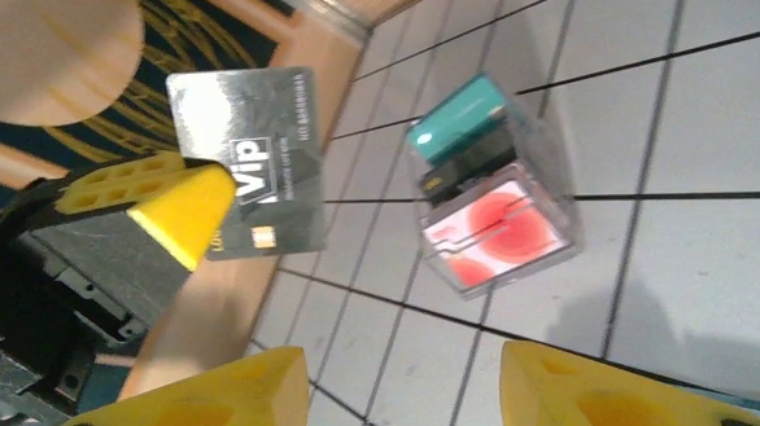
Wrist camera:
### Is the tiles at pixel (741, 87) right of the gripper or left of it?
right

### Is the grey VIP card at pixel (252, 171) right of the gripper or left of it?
left

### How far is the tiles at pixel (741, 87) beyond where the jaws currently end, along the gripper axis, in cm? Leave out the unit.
21.1

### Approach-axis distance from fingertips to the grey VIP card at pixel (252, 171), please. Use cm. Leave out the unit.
12.2

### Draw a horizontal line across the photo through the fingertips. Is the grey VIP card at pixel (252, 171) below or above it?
above

